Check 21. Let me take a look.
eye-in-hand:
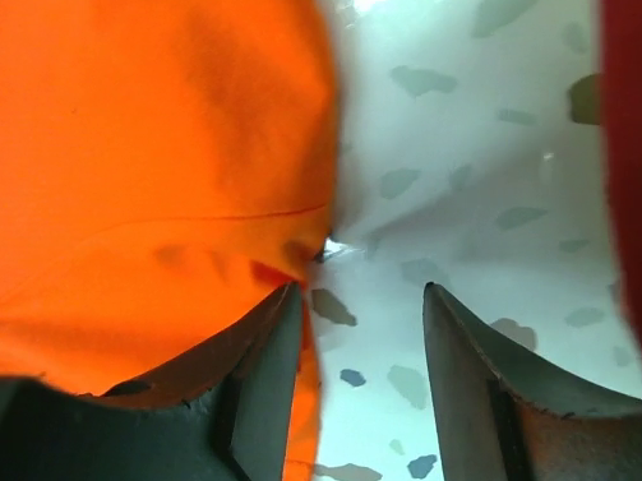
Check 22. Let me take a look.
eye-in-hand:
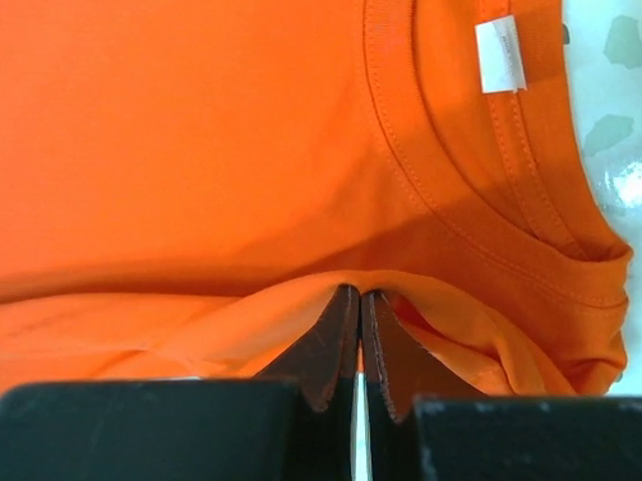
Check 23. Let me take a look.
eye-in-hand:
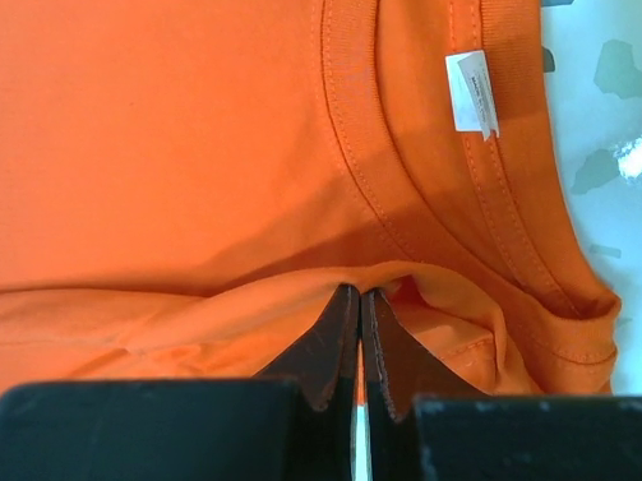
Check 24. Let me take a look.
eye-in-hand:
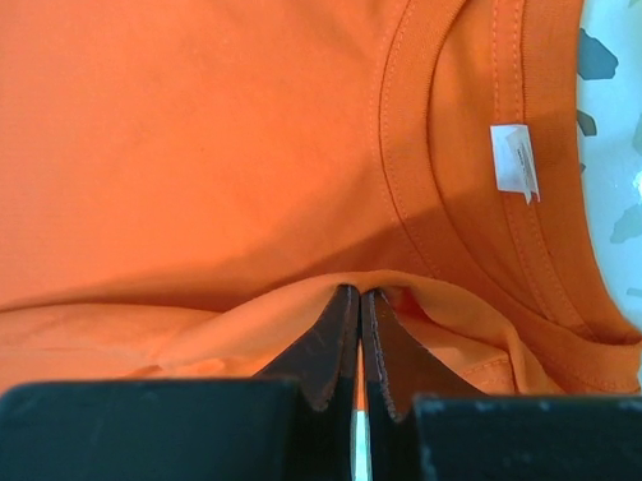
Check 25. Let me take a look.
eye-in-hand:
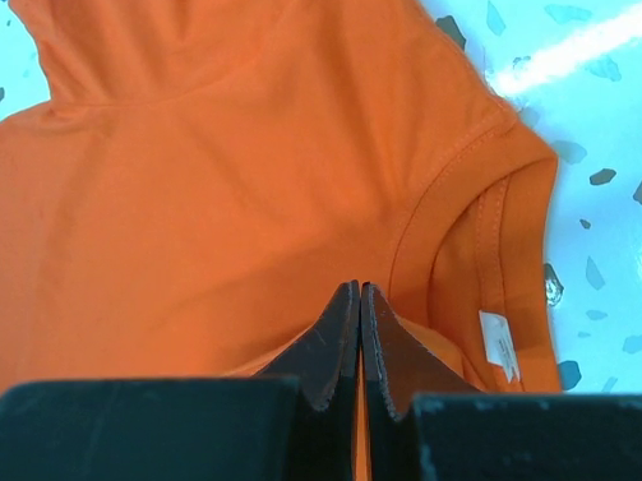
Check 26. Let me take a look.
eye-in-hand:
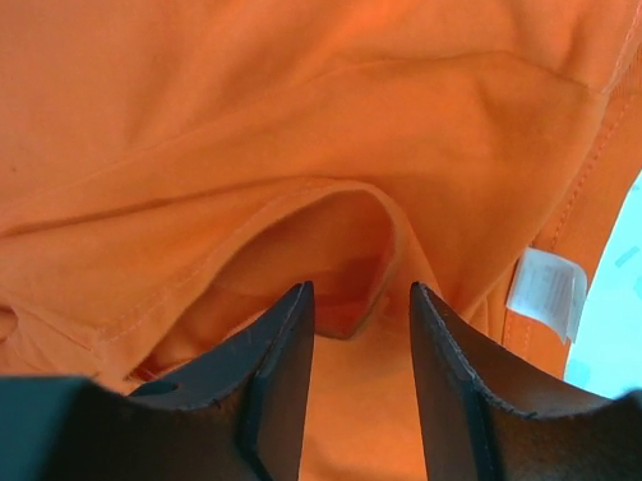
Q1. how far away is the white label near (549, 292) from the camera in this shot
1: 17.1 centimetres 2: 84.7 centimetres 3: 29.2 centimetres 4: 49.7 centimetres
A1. 1

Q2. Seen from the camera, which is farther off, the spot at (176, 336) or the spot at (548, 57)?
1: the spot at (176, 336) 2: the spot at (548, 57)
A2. 1

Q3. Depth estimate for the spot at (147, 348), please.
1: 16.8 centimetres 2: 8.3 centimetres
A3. 1

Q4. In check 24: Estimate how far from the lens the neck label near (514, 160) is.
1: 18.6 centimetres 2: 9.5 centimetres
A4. 1

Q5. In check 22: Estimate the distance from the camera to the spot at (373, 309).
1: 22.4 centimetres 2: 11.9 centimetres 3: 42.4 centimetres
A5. 2

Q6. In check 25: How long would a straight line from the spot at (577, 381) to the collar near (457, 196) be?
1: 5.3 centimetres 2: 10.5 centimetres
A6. 2

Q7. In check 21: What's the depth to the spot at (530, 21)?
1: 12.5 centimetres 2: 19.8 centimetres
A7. 1

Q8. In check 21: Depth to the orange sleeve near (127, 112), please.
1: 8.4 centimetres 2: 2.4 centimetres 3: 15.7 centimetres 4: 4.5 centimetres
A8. 3

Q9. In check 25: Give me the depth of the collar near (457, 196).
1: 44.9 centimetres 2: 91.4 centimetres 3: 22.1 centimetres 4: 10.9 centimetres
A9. 3

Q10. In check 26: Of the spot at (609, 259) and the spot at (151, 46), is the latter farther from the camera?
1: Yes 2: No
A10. 2

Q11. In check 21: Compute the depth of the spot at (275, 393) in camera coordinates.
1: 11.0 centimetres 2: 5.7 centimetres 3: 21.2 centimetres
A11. 1

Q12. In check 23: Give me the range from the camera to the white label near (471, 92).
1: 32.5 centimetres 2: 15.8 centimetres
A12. 2

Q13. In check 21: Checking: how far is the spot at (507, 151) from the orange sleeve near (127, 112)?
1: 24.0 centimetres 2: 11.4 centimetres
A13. 2

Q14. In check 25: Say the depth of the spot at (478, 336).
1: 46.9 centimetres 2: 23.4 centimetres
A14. 2

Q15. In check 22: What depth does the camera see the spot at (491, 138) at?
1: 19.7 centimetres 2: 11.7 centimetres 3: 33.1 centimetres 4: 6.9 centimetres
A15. 1

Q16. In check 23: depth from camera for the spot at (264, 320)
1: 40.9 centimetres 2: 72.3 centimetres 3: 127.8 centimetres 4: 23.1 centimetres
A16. 4

